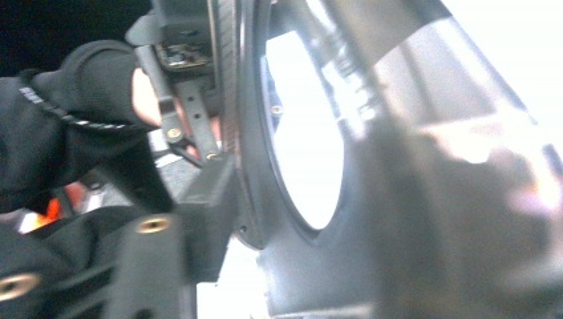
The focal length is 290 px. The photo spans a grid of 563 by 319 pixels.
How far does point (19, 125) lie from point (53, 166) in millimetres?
48

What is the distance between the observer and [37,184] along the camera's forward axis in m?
0.285

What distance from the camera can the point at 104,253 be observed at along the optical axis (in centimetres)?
27.2

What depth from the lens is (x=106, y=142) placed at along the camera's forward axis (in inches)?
11.51

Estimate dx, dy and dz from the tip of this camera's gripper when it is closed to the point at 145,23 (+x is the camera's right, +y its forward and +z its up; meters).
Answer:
(-0.076, 0.030, 0.076)

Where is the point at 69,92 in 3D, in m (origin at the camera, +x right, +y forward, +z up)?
(-0.184, 0.250, 0.059)

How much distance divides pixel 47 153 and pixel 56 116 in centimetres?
4.2

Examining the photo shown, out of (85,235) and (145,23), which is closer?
(145,23)

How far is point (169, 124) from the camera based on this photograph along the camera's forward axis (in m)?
0.143

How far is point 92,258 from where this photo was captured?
269 millimetres

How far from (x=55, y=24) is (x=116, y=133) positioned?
0.369 m

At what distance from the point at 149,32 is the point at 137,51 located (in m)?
0.011

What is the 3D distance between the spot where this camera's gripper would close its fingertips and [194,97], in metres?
0.071

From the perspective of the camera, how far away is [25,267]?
231 mm

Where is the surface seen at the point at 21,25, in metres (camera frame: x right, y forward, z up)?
(-0.424, 0.471, 0.220)

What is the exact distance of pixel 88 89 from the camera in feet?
0.805

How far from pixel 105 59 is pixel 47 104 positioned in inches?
3.00

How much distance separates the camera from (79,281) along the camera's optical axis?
247 millimetres

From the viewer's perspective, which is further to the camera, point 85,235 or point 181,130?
point 85,235

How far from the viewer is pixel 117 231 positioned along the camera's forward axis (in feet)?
0.944

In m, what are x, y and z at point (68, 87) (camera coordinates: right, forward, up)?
(-0.185, 0.249, 0.064)

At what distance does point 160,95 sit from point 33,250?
21.2cm

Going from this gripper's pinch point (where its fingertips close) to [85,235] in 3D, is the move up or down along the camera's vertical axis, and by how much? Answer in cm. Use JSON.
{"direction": "down", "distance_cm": 6.6}
